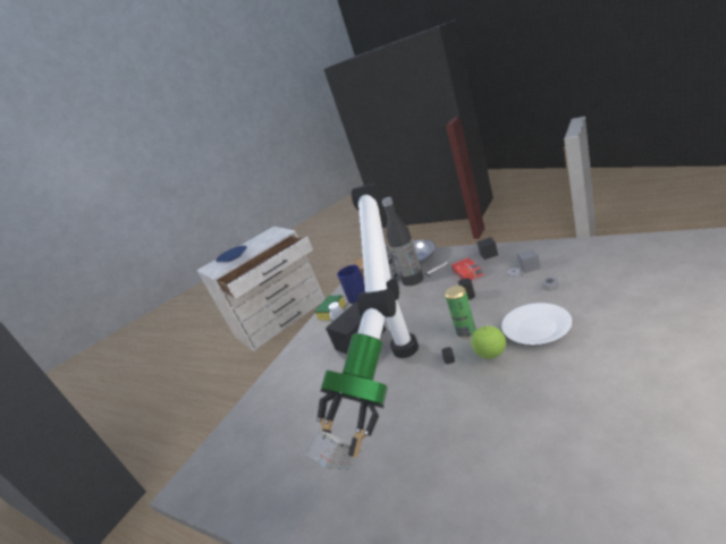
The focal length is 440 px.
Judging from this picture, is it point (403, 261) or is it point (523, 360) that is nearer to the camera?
point (523, 360)

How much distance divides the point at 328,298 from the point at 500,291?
22.24 inches

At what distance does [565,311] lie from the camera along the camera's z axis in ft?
3.541

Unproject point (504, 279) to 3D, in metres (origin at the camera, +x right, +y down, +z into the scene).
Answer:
(0.423, 0.022, 1.322)

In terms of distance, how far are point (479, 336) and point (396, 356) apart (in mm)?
239

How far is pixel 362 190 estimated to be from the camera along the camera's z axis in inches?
41.83

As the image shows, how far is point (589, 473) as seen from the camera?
2.436ft

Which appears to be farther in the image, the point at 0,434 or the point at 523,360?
the point at 0,434

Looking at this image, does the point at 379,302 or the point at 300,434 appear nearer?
the point at 379,302

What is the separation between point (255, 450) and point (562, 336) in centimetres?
76.3

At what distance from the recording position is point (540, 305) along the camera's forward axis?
3.715ft

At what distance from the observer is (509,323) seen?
3.670 ft

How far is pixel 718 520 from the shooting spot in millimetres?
625

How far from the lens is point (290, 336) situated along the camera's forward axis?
2650mm

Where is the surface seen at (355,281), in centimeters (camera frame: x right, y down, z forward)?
(-2.4, 3.2, 144.9)

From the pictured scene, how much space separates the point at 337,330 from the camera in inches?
48.14

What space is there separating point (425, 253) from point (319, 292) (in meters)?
1.339
